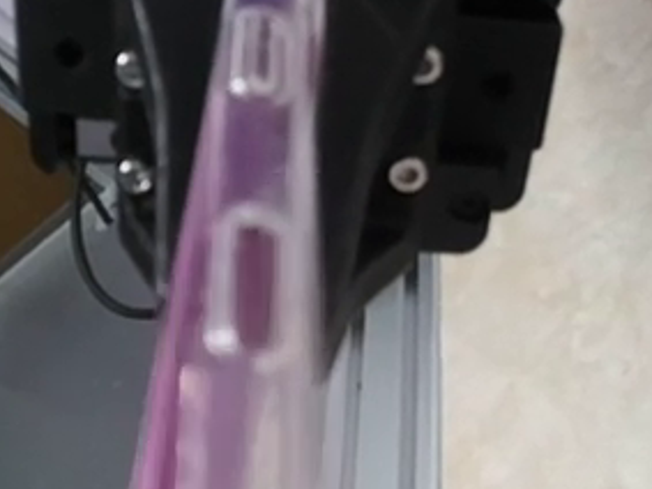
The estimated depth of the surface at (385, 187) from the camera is 20.7 centimeters.
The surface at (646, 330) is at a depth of 37.6 centimeters.
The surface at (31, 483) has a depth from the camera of 65.3 centimeters.
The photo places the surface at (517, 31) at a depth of 21.4 centimeters.
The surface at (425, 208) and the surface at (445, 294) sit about 26.2 centimeters from each other.
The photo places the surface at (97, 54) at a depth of 21.3 centimeters.
